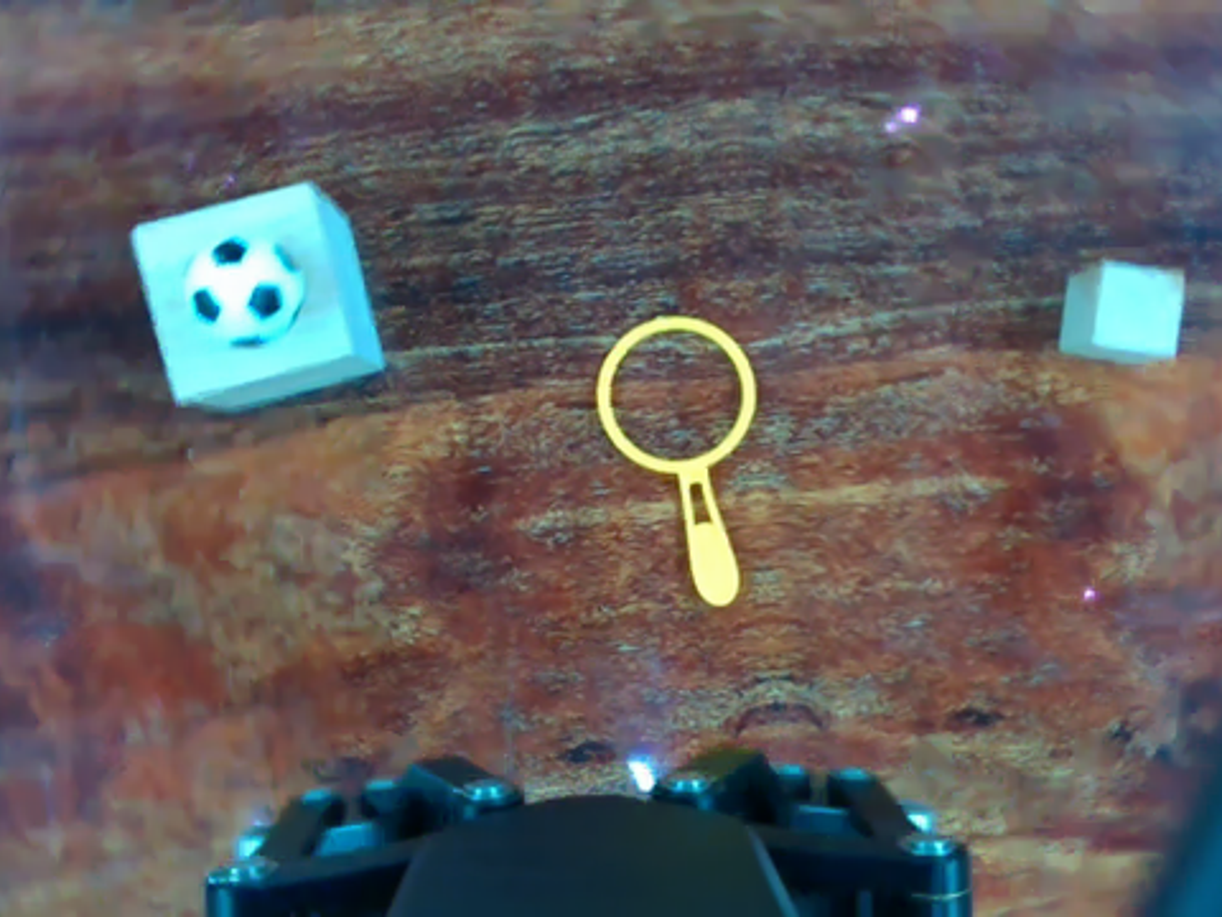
- Give me the depth of the light wooden cube at (1126, 296).
- 41.1 centimetres
- Looking at the ball, how wide is it?
- 3.7 centimetres
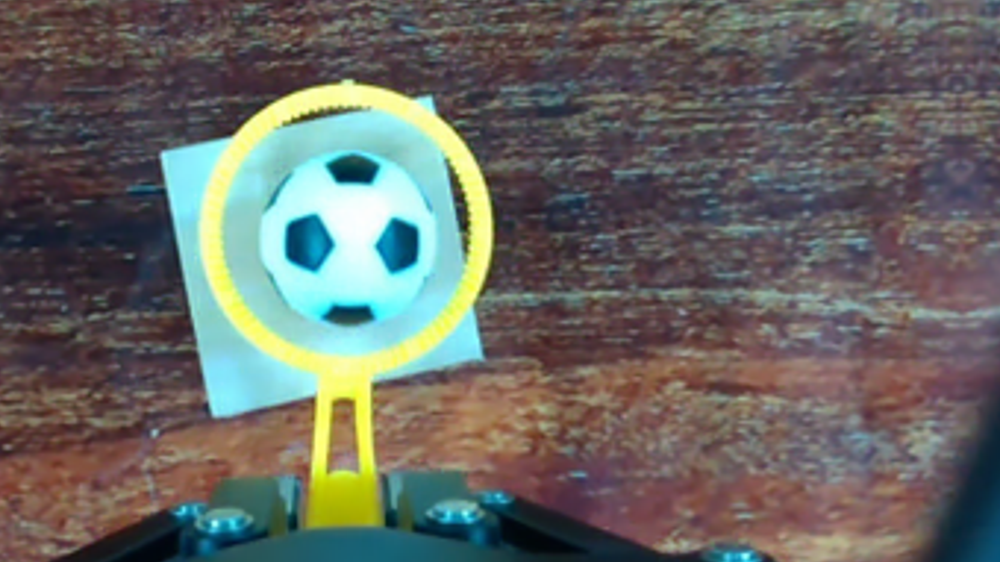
- Give me the depth of the ball.
- 25.2 centimetres
